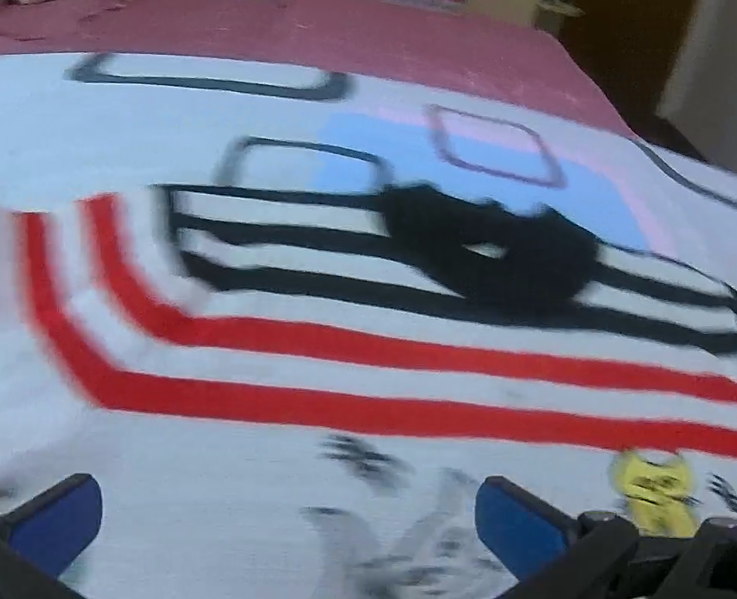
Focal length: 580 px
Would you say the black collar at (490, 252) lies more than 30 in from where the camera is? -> No.
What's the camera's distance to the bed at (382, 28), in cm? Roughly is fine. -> 151
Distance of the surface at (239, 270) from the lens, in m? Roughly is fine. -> 0.27
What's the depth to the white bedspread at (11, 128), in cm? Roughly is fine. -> 34
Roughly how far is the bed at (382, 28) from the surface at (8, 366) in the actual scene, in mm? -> 1555
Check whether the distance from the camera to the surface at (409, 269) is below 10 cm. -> No.
